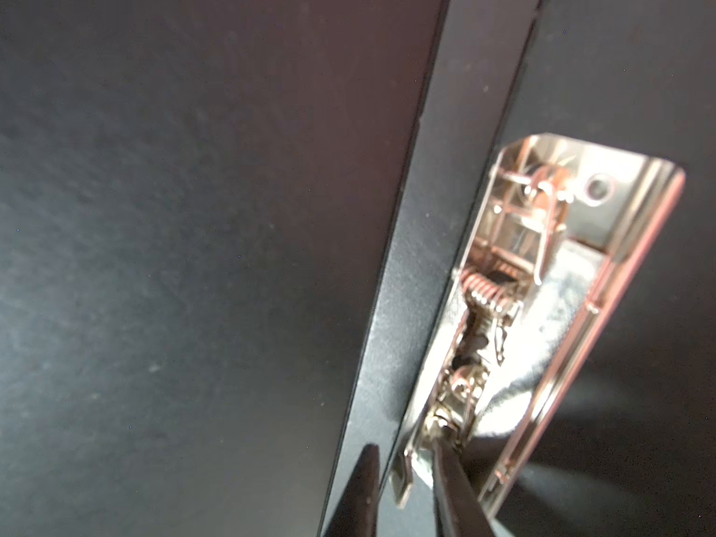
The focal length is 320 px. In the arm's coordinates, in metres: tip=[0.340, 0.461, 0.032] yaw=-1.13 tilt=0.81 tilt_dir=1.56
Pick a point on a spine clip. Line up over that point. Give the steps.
Spine clip: pixel (553, 292)
Spot straight below the gripper: (420, 444)
Error right in the picture ≈ 0.036 m
Error up in the picture ≈ 0.050 m
Picture right, in the arm's axes = (cos(yaw), sin(yaw)) = (cos(-1.13), sin(-1.13)) = (0.427, -0.904)
Picture up, in the arm's axes = (-sin(yaw), cos(yaw)) = (0.904, 0.427)
Move = error right * picture right + error up * picture up = 0.036 * (0.427, -0.904) + 0.050 * (0.904, 0.427) = (0.061, -0.011) m
New position = tip + move = (0.340, 0.461) + (0.061, -0.011) = (0.401, 0.450) m
Distance to move = sqrt(0.061^2 + (-0.011)^2) = 0.062 m
Already lined up (within 0.02 m)? 0.062 >= 0.02, so no
